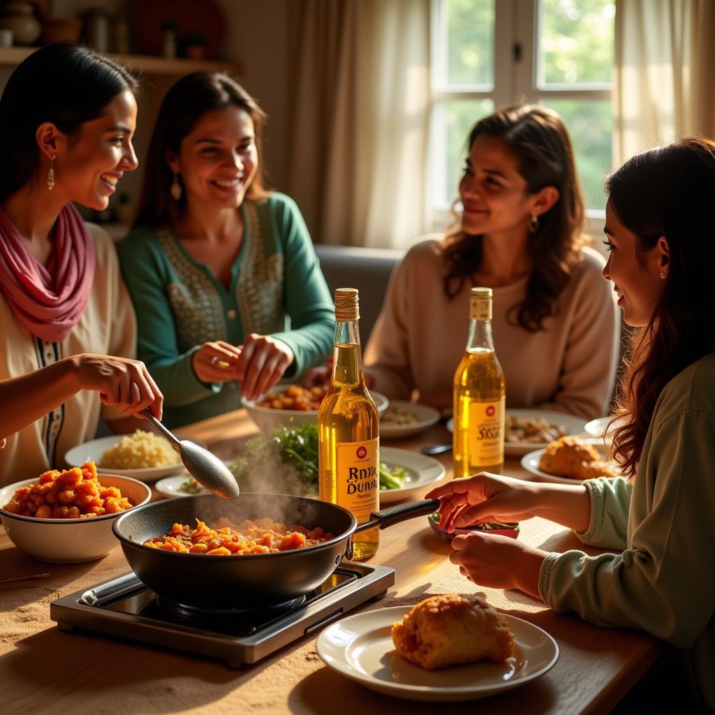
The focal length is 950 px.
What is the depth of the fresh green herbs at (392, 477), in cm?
179.5
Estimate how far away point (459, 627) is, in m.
1.09
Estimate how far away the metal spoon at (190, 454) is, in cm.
140.6
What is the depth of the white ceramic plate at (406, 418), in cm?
225.2
